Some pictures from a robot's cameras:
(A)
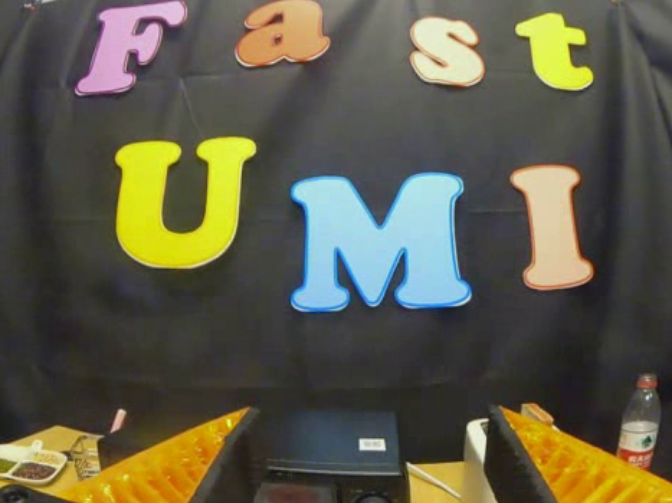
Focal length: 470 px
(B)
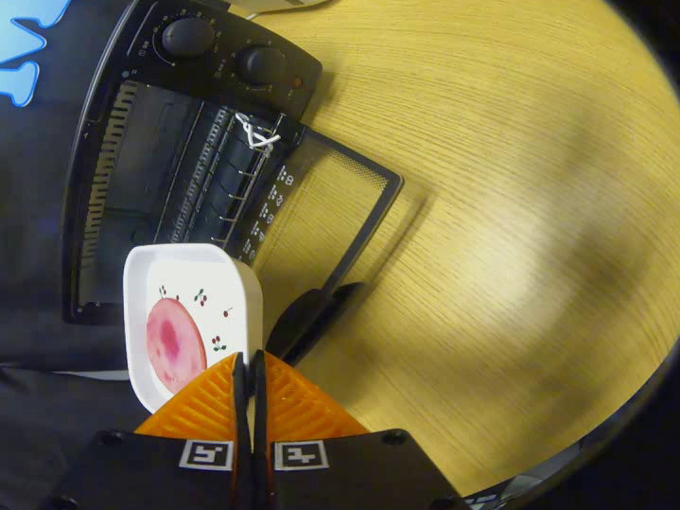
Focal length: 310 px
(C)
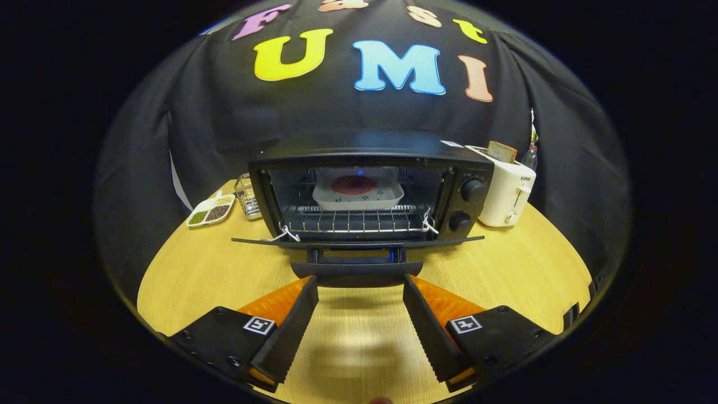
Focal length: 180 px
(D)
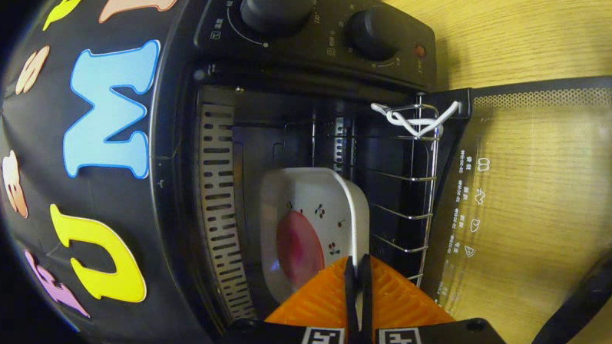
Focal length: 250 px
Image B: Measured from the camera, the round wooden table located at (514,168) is 163 mm away.
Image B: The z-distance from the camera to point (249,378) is 122 mm.
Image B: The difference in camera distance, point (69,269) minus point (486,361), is 30 mm.
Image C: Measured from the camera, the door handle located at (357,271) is 146 mm away.
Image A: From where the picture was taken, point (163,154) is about 1013 mm away.
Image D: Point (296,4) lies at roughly 97 mm from the camera.
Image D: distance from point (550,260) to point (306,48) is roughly 203 mm
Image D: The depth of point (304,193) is 212 mm.
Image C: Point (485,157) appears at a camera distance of 194 mm.
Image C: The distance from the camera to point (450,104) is 592 mm.
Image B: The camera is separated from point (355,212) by 238 mm.
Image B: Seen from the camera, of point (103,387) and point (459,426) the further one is point (103,387).
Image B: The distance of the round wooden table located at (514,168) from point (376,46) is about 172 mm.
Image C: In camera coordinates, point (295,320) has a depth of 84 mm.
